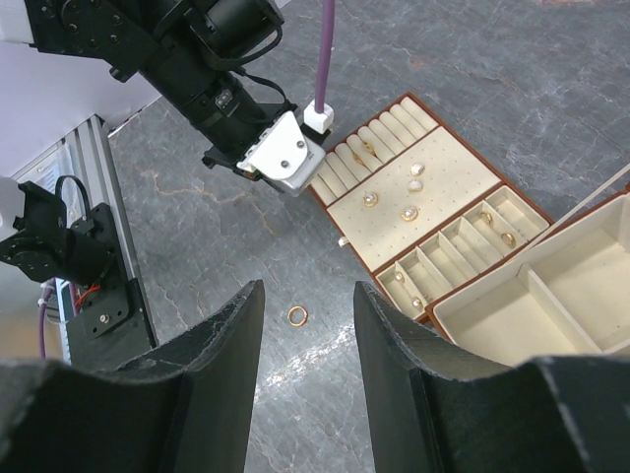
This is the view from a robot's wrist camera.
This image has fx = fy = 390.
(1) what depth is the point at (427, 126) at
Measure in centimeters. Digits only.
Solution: 40.6
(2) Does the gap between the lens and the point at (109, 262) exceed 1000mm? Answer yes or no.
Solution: No.
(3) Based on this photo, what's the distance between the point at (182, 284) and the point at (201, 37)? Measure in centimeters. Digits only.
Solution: 28.8
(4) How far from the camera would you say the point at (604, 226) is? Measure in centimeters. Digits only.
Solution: 31.2
